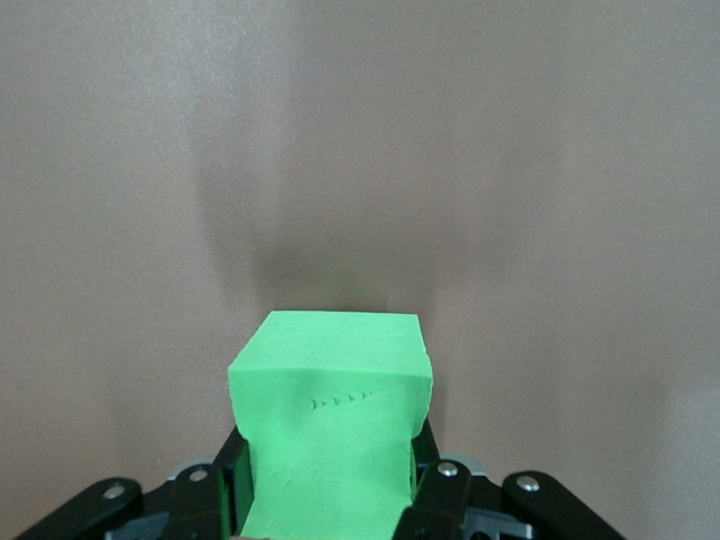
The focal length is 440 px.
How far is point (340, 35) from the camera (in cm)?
16.4
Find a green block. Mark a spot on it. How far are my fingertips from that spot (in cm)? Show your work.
Where the fingertips would meet: pixel (333, 430), depth ≈ 16.4 cm
Green block: pixel (331, 387), depth ≈ 12.9 cm
Forward = object depth − fingertip depth = 12.9 − 16.4 = -3.5 cm
Right of the fingertips ≈ 0.2 cm
Down from the fingertips ≈ -2.5 cm
Straight-line distance = √(forward² + right² + down²) = √((-3.5)² + 0.2² + (-2.5)²) = 4.3 cm
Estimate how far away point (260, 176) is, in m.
0.174
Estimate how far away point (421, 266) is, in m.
0.189
